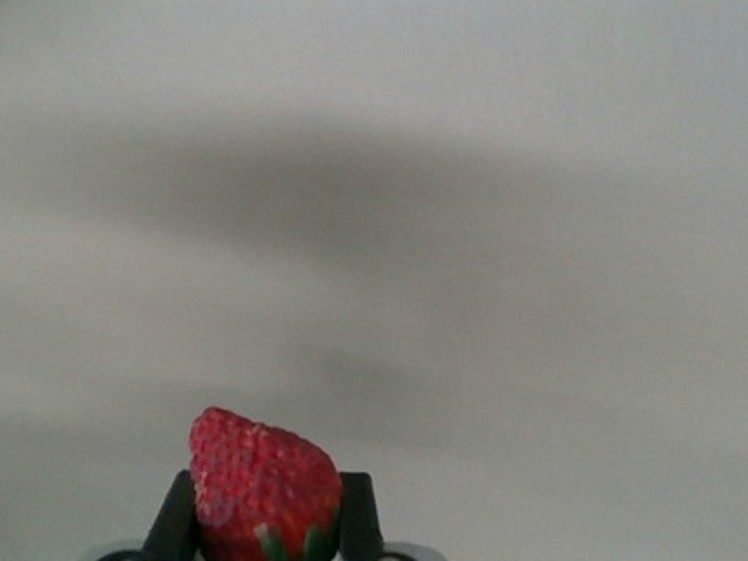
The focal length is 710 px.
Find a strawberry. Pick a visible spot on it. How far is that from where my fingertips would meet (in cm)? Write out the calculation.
Where the fingertips would meet: pixel (272, 513), depth ~ 16.4 cm
Strawberry: pixel (267, 489), depth ~ 13.3 cm
Forward = object depth - fingertip depth = 13.3 - 16.4 = -3.1 cm
Right of the fingertips ~ 0.1 cm
Down from the fingertips ~ -1.6 cm
Total distance = sqrt(forward**2 + right**2 + down**2) = sqrt((-3.1)**2 + 0.1**2 + (-1.6)**2) = 3.5 cm
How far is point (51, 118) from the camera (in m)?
0.209
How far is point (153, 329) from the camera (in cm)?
23.2
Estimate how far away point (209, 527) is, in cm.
13.5
